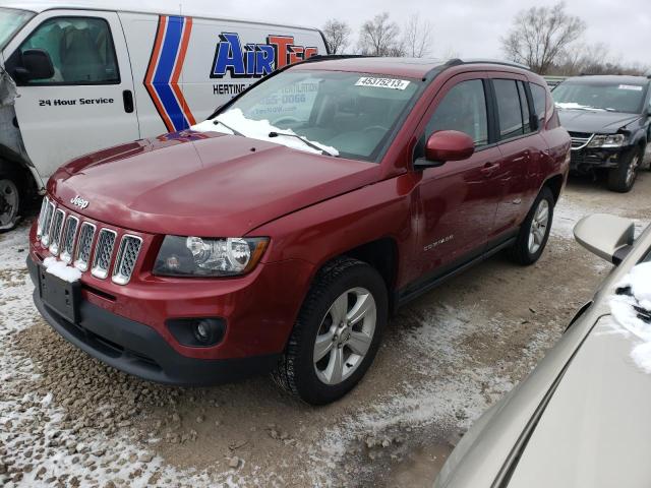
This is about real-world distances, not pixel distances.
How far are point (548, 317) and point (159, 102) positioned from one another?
14.3 feet

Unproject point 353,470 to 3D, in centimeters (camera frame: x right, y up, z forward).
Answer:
(13, -102, 236)

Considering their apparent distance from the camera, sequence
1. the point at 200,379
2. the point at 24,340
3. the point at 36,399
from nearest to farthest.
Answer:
the point at 200,379, the point at 36,399, the point at 24,340

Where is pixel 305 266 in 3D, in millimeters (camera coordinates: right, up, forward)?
(-86, -100, 2275)

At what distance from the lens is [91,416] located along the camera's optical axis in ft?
8.36

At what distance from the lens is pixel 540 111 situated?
4539 millimetres

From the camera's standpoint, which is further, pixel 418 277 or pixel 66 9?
pixel 66 9

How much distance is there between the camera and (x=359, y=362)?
2826 mm

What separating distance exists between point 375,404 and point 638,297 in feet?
4.78

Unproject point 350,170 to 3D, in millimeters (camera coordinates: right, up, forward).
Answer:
(126, 371, 2635)

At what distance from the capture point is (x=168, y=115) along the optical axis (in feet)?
18.8

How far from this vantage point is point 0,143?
4555mm

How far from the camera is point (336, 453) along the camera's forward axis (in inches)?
96.3

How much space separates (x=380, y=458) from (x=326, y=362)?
539 millimetres

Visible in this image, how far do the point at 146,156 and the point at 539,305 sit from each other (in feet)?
10.4

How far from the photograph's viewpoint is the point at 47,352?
3035mm

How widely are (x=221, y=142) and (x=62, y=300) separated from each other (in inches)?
48.7

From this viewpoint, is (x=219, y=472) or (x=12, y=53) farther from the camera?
(x=12, y=53)

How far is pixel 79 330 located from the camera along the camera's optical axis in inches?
98.0

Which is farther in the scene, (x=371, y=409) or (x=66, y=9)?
(x=66, y=9)

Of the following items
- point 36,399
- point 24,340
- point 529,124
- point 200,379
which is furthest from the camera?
point 529,124

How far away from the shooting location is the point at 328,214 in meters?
2.38

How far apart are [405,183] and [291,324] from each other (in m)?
1.03
